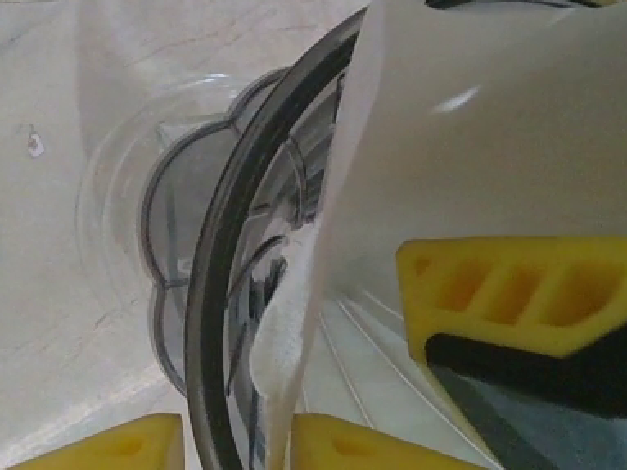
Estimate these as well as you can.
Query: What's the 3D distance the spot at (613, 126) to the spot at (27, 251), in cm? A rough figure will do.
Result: My estimate is 19 centimetres.
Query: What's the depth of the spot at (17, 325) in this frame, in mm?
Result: The camera is 229 millimetres from the spot at (17, 325).
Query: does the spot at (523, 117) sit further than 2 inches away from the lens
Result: yes
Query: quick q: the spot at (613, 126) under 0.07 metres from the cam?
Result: no
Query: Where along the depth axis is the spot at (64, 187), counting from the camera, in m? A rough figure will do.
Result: It's 0.23 metres away.
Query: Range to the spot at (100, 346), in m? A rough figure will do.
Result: About 0.24 metres from the camera.
